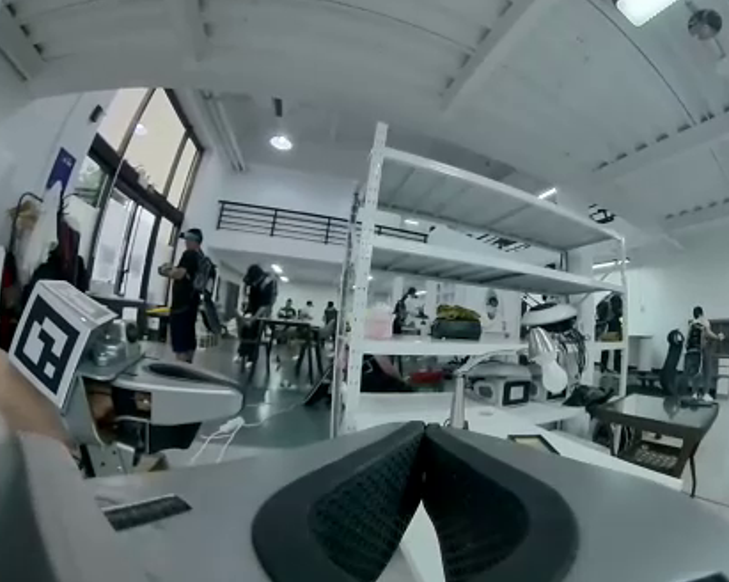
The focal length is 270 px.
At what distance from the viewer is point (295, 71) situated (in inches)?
66.11

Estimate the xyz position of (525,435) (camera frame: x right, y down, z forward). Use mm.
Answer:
(481, 463, 673)

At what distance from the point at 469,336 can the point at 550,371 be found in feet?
3.516

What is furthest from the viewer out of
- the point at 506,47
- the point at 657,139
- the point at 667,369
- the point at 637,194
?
the point at 637,194

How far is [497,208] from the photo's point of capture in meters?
1.445

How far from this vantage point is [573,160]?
6.697ft

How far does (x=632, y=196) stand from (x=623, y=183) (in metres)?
0.402

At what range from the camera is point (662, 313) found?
277.8cm

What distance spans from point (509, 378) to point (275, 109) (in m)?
5.856

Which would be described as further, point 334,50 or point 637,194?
point 637,194

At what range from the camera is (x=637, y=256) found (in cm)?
331.8

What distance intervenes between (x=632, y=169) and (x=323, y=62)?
2.867 metres

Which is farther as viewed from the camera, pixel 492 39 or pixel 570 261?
pixel 570 261

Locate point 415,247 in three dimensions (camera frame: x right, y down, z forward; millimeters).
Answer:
(209, -181, 1081)

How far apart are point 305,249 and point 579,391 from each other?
637.5 cm

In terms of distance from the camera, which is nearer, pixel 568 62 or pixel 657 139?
pixel 568 62

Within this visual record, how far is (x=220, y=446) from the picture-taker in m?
1.435

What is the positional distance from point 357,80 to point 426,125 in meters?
0.666

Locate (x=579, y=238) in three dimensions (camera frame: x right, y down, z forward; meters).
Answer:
(1.641, -0.415, 1.621)

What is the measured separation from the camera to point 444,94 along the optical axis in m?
1.715

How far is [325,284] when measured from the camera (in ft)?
21.321

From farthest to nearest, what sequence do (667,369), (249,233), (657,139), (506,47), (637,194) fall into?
(249,233)
(637,194)
(667,369)
(657,139)
(506,47)

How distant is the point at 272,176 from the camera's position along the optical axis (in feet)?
22.761
